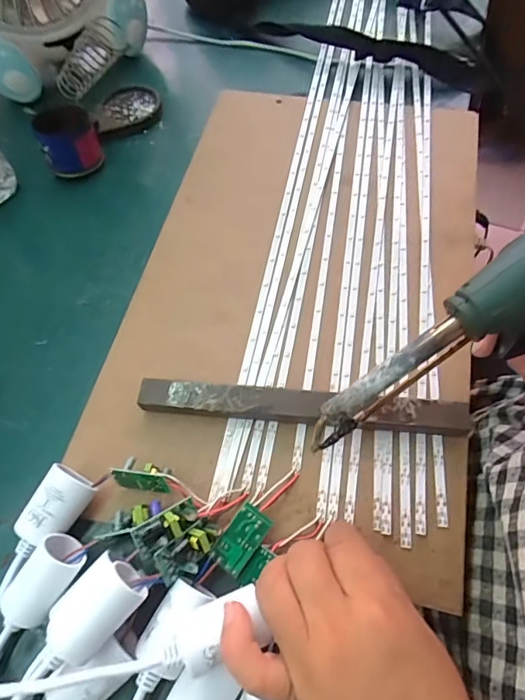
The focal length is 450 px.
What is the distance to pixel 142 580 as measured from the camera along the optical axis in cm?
24.5

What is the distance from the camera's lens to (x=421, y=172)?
39.6 cm

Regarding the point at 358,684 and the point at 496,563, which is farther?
the point at 496,563

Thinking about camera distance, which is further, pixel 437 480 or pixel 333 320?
pixel 333 320

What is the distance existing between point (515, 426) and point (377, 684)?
0.622ft

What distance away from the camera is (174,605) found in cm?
24.1

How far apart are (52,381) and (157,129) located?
277 mm

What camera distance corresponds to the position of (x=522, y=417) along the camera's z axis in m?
0.304

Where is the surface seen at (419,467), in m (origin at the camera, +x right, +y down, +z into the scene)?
(0.101, 0.076, 0.290)

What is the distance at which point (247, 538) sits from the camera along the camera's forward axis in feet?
0.873

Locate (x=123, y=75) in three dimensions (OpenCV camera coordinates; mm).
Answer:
(-160, -315, 517)

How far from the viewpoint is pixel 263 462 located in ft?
0.983

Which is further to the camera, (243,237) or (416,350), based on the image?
(243,237)

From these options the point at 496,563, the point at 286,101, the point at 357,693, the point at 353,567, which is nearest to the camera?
the point at 357,693

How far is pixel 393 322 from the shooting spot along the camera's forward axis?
338 mm

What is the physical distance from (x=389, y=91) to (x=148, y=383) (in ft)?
1.179

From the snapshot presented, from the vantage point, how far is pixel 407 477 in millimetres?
290

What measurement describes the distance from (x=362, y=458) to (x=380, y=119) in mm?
317

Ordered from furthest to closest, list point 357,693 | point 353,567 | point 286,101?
point 286,101 → point 353,567 → point 357,693

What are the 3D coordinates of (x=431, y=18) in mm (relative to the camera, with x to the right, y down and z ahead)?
(166, -324, 443)

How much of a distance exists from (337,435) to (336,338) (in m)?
0.101

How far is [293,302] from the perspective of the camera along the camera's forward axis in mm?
354

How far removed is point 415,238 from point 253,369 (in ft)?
0.572
